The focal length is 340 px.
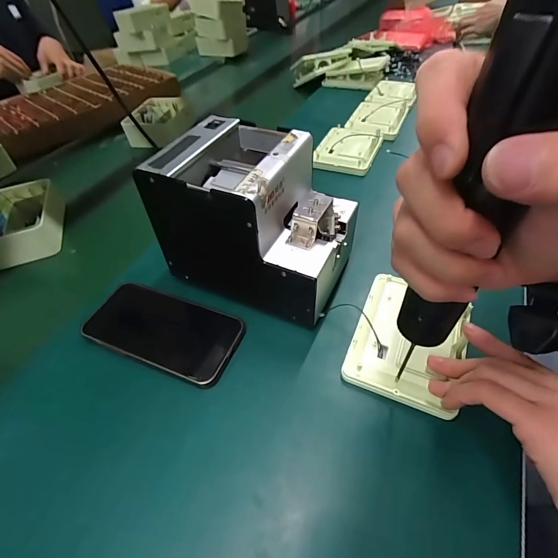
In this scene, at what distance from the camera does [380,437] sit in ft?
0.92

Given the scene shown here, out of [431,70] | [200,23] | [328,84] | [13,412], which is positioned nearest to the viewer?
[431,70]

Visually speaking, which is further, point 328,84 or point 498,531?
point 328,84

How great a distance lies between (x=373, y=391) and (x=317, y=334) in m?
0.08

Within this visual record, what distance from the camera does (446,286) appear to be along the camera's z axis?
6.53 inches

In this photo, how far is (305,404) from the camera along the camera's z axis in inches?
11.68

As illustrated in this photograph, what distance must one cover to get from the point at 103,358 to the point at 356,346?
0.25 metres

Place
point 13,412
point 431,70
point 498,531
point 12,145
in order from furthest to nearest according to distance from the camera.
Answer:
point 12,145 > point 13,412 > point 498,531 > point 431,70

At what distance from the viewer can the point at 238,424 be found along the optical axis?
0.29m

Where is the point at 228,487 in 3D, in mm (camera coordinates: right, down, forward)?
(-39, 159, 256)

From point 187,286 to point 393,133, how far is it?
471 mm

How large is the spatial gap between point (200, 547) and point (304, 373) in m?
0.15

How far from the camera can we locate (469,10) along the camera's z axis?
107.4cm

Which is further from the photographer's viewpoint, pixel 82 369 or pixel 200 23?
pixel 200 23

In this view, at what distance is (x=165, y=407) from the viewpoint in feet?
0.98

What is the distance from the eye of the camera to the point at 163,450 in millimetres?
273

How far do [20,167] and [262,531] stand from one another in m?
0.75

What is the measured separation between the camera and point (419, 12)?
1008 millimetres

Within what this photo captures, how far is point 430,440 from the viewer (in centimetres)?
27.2

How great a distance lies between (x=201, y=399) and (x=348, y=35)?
1.50 metres

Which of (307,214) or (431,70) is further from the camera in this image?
(307,214)

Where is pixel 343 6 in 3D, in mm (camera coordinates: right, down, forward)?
(307, -1302, 1603)

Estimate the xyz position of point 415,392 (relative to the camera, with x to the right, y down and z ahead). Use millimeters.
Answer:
(116, 97, 286)
